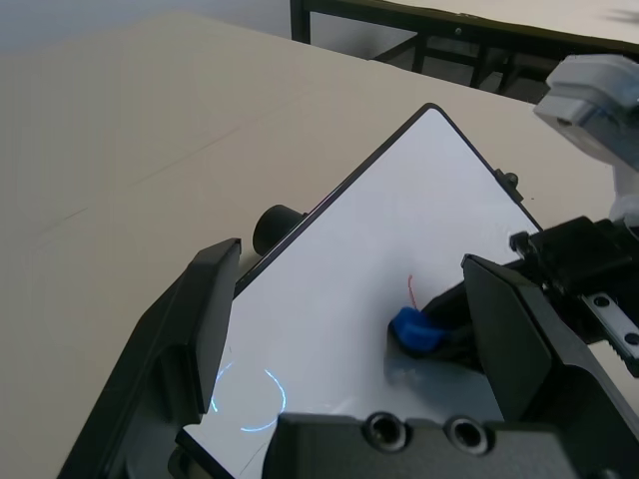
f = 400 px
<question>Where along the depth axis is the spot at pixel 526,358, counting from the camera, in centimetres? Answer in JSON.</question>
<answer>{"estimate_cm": 8.7}</answer>
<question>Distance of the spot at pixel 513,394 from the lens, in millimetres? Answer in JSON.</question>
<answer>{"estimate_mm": 90}</answer>
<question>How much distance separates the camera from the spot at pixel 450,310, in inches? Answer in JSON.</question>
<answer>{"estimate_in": 8.7}</answer>
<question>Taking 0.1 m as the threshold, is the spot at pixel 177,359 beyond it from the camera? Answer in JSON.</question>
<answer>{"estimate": false}</answer>
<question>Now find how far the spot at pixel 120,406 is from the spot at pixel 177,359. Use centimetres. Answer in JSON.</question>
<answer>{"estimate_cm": 1.5}</answer>
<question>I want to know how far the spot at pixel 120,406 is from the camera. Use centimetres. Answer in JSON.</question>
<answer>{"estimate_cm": 6.5}</answer>
